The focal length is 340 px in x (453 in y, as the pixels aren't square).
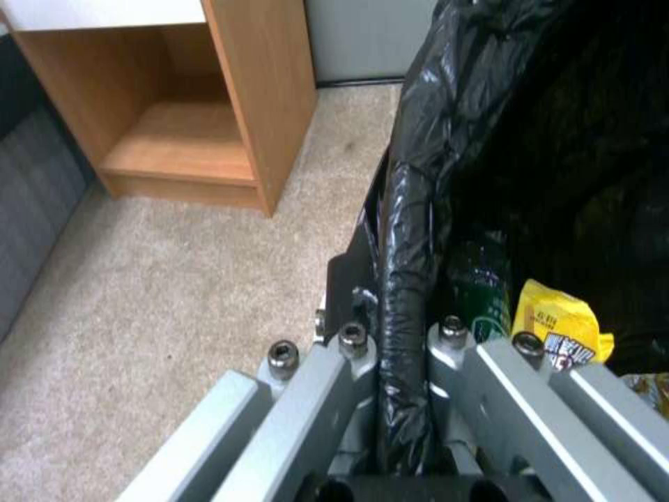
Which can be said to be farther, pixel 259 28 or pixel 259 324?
pixel 259 28

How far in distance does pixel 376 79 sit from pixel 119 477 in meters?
0.78

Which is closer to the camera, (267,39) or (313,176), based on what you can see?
(267,39)

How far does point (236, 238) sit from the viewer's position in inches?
24.05

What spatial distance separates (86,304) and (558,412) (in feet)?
2.25

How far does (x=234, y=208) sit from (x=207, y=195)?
0.189 feet

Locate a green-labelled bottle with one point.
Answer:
(481,292)

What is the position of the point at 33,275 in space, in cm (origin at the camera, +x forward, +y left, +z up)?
(60.1, 53.9, -2.8)

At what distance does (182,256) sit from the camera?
60.1cm

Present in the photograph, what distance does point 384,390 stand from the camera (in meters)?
0.09

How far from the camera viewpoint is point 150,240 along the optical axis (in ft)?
2.08

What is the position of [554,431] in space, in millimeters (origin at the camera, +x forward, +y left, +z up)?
(61, -40, -24)

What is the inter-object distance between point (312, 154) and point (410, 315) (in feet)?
2.14

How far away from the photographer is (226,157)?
25.17 inches

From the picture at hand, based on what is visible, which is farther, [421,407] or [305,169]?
[305,169]

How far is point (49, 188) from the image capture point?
0.63 m

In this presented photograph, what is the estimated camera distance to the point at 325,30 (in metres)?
0.80

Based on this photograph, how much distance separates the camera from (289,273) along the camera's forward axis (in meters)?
0.55

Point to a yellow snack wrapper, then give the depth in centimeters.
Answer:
[558, 324], 24.2 centimeters
